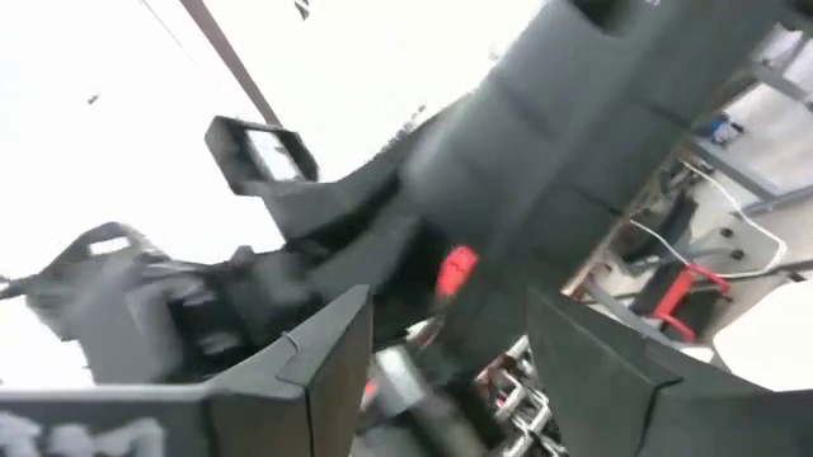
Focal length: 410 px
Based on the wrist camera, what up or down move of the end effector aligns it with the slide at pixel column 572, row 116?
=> A correction of 46 mm up.
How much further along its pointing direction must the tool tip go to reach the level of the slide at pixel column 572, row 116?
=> Roughly 13 mm ahead of the tips.
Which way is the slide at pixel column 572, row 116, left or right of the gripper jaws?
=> I'd say right.
